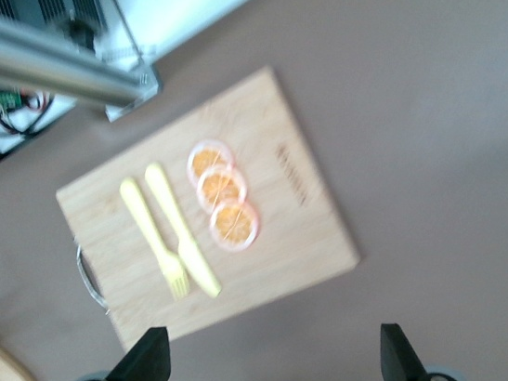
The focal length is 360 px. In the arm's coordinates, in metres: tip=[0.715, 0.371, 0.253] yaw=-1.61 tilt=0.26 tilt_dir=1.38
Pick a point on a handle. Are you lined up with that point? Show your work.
Handle: pixel (133, 198)
Spot straight below the gripper: (343, 237)
Error right in the image ≈ -0.252 m
Error up in the image ≈ 0.043 m
Image right, in the arm's axes = (cos(yaw), sin(yaw)) = (cos(-1.61), sin(-1.61)) = (-0.039, -0.999)
Image up, in the arm's axes = (-sin(yaw), cos(yaw)) = (0.999, -0.039)
Move = error right * image right + error up * image up = -0.252 * (-0.039, -0.999) + 0.043 * (0.999, -0.039) = (0.053, 0.250) m
Target = tip + move = (0.715, 0.371) + (0.053, 0.250) = (0.768, 0.621) m
Length of the move = sqrt(0.053^2 + 0.250^2) = 0.256 m
Lined up (within 0.02 m)? 0.256 >= 0.02, so no
